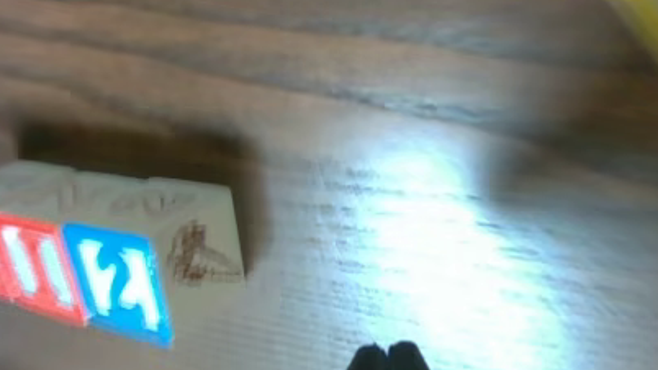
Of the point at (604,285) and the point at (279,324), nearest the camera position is the point at (604,285).
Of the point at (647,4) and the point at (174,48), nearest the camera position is the point at (647,4).
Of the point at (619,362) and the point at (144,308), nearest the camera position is the point at (619,362).
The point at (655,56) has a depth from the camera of 3 inches.
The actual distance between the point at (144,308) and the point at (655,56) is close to 5 inches.
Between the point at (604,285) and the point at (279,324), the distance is 4 inches.
